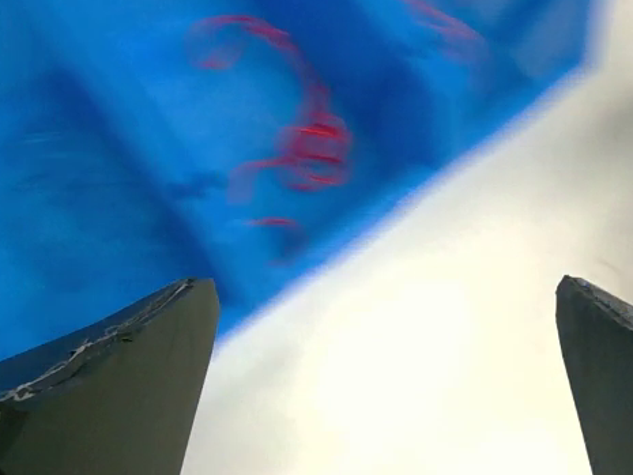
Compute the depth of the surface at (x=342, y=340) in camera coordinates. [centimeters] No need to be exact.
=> Approximately 40 cm.
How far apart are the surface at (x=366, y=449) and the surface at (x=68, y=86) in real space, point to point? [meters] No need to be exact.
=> Approximately 0.31 m.
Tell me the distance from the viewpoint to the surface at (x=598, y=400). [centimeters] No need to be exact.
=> Looks like 11 cm.
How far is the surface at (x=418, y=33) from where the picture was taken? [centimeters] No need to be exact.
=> It's roughly 34 cm from the lens.
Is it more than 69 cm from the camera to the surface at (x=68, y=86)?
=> no
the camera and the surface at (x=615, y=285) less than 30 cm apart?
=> no
